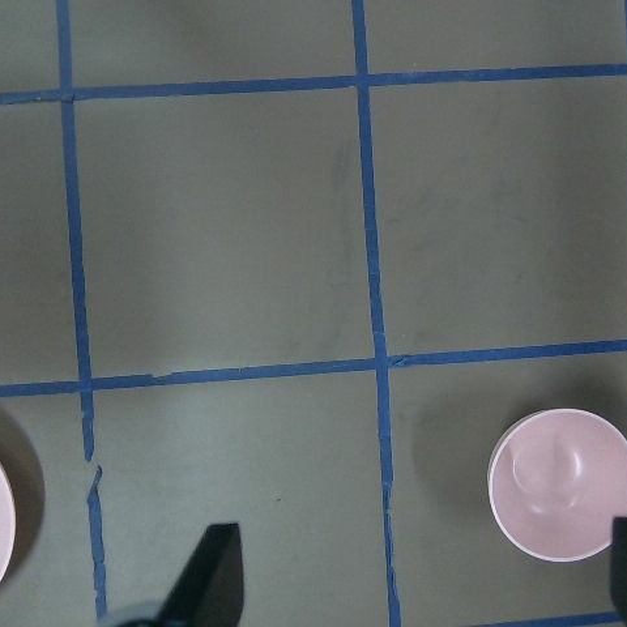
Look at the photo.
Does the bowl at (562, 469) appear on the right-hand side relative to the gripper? yes
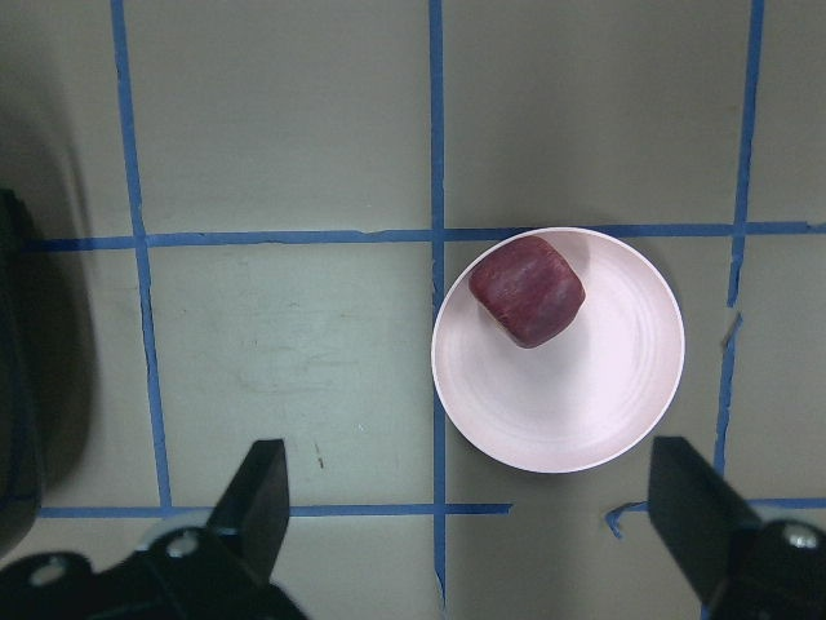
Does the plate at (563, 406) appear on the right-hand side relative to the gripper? yes
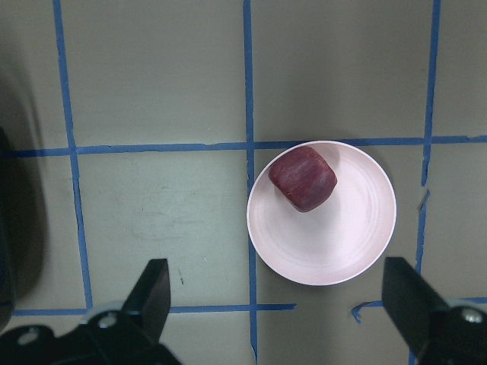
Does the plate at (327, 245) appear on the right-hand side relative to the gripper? yes
